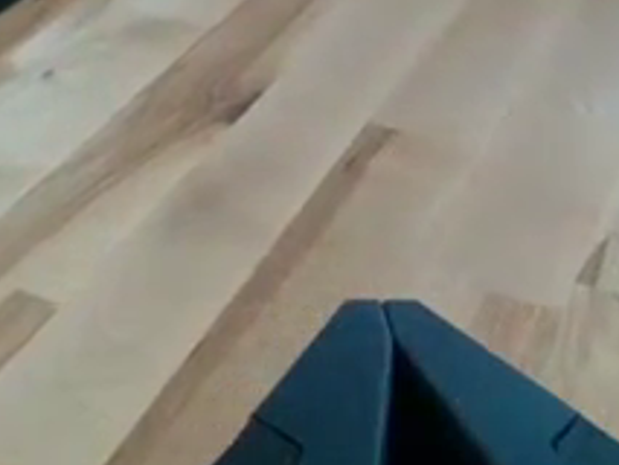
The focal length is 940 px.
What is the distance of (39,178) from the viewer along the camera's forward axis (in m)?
0.327

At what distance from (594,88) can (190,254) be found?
173mm

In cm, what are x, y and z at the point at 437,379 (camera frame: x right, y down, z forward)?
(1.1, 1.3, 8.5)

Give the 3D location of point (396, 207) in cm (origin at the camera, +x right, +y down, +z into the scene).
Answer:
(2.9, -0.8, 30.9)

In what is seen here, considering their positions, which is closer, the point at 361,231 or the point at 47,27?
the point at 361,231

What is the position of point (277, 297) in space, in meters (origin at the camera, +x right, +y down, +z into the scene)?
(-0.009, 0.019, 0.280)

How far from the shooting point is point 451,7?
0.415 meters

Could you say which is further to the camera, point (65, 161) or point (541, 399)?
point (65, 161)

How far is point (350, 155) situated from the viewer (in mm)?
333

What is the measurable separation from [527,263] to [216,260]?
0.095 meters

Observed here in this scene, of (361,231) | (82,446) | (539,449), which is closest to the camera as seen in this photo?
(539,449)

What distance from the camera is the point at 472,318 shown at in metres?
0.272

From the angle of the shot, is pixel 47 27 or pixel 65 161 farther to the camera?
pixel 47 27

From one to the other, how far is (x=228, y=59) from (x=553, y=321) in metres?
0.182

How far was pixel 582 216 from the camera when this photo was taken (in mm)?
304

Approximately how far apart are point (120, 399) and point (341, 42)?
0.198m

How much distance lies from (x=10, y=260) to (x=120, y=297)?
4.2 centimetres

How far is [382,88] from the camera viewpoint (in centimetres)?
36.6

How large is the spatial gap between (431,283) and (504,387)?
0.661 feet

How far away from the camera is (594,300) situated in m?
0.275

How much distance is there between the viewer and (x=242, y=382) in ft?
0.841

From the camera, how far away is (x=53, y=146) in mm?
341

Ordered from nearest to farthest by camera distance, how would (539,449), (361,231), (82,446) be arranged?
(539,449) → (82,446) → (361,231)
